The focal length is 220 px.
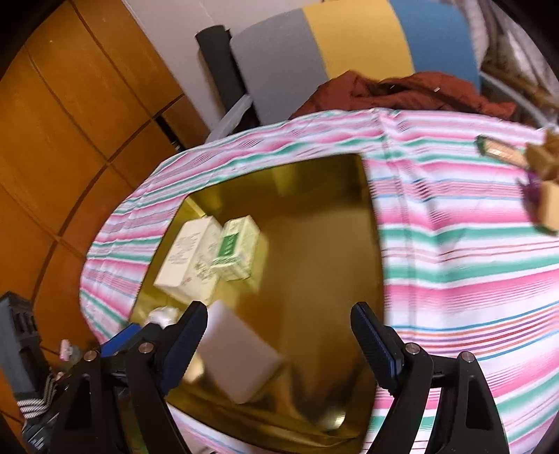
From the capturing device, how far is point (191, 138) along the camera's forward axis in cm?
111.6

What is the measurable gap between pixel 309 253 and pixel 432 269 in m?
0.127

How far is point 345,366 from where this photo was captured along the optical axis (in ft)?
0.494

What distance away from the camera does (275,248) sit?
0.808 feet

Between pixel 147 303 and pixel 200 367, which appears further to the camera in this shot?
pixel 147 303

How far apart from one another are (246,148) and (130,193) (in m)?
0.684

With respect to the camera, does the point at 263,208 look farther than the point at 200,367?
Yes

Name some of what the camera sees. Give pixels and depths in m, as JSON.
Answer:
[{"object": "foam block", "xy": [237, 359], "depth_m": 0.159}, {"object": "striped cloth", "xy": [454, 265], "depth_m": 0.153}, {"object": "tray", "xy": [314, 265], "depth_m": 0.215}]

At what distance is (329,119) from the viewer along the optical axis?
0.371 m

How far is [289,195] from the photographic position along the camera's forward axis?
0.285 m

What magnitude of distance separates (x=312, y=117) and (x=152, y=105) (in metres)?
0.961

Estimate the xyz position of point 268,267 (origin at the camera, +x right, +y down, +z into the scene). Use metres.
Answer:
(-0.011, 0.026, 0.236)

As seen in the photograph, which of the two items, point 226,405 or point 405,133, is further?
point 405,133

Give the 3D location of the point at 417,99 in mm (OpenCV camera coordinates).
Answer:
(336, -352, 348)

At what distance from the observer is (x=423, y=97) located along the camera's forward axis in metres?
0.341

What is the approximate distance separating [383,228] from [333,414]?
182 millimetres

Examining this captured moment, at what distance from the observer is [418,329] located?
138 mm

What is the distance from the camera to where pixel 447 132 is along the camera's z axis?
0.796 feet
